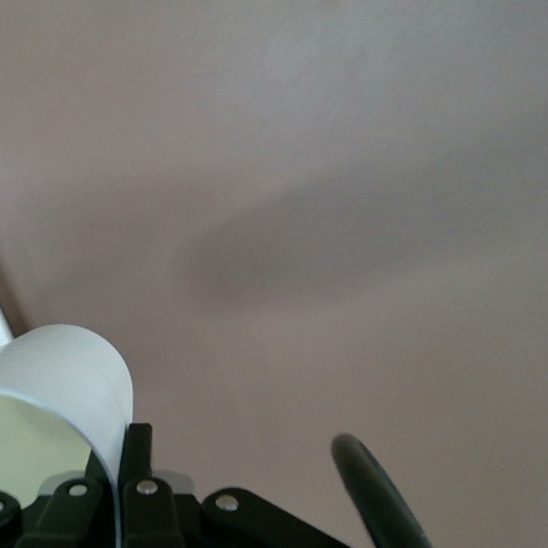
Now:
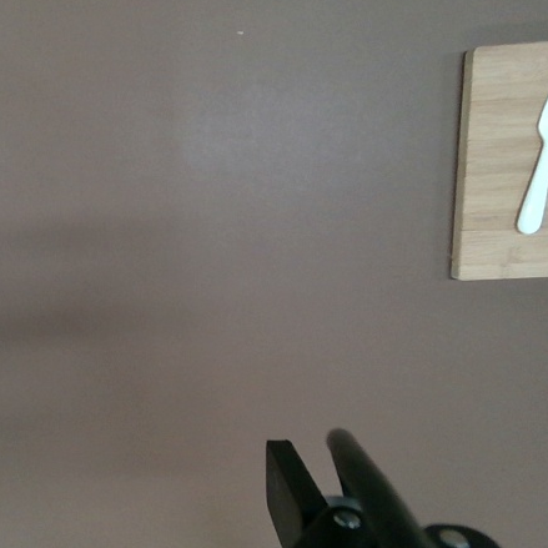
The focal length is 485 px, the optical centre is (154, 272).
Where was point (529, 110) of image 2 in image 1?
out of view
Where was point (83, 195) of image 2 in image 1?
[211, 202]
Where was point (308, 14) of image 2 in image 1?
out of view
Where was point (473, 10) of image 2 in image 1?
out of view
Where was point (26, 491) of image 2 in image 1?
out of view
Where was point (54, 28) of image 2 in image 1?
out of view
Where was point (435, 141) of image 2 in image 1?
out of view
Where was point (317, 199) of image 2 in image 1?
out of view
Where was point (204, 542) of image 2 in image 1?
out of view
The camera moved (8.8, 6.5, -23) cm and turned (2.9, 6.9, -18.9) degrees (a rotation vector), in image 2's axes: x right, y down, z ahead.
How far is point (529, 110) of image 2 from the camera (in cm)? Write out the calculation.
In image 1: out of view, so can't triangulate
Depth by eye ≈ 48.7 cm
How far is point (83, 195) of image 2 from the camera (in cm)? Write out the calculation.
In image 1: (211, 202)
Lens distortion: small
Without the rotation = (211, 202) rotated by (-2.9, -6.9, 18.9) degrees = (169, 239)
Shift in x = 169 - 83 = 86 px
Pixels from centre = 169 - 154 = 15 px
Depth = (focal length * move right - pixels from centre * move ahead) / shift = (485 * 8.8 - 15 * (-23)) / 86 = (4268 - (-345)) / 86 = 4613 / 86 = 53.6 cm
